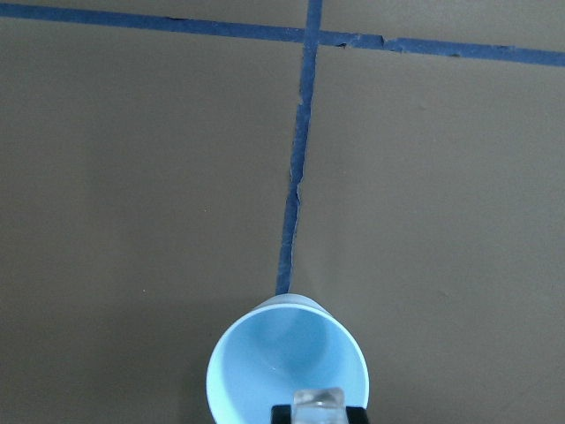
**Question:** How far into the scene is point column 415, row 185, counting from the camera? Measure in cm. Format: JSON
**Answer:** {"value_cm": 27.4}

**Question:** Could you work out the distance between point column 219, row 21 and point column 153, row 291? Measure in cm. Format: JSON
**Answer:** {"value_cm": 19.1}

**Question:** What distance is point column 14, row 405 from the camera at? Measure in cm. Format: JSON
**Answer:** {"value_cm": 28.2}

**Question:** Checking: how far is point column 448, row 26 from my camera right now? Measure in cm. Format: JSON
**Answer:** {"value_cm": 27.4}

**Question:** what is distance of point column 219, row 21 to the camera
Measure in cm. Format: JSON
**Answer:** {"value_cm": 28.1}

